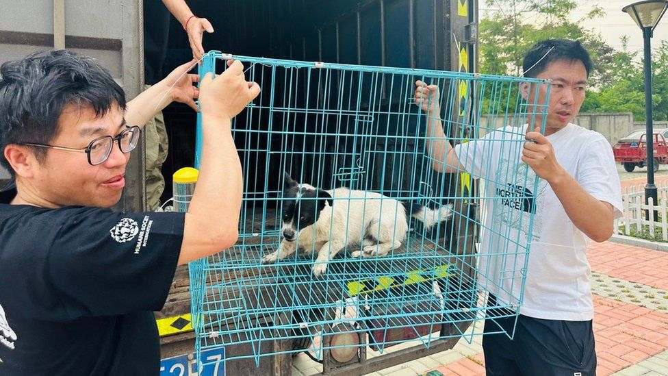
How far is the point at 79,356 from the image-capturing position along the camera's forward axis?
4.02 feet

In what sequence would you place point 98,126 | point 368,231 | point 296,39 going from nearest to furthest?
point 98,126 < point 368,231 < point 296,39

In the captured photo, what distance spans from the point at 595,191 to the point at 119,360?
1.91 metres

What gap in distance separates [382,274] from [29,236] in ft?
4.84

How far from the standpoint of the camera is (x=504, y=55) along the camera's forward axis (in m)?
24.5

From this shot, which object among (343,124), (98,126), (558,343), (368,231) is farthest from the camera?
(343,124)

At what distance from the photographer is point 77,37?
2109 millimetres

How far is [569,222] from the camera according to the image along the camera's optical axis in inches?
79.4

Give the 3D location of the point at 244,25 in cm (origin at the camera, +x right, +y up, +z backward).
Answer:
(-139, 252, -672)

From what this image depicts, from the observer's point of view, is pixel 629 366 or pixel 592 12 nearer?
pixel 629 366

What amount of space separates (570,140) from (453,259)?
3.36 feet

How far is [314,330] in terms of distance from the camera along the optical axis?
7.83 ft

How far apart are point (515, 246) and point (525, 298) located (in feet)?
0.83

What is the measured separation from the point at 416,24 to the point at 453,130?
0.97 metres

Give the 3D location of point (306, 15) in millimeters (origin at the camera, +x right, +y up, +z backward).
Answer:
(-343, 2135, -5352)

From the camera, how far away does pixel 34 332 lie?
1.17 m

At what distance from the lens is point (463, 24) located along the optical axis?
2924mm

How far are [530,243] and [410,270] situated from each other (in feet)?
2.39

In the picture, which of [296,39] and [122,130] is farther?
[296,39]

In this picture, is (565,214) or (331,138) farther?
(331,138)

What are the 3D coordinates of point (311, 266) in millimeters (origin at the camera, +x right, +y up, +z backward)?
(-155, -533, -2928)

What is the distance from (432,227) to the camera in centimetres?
336

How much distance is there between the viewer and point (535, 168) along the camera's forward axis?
1708 mm
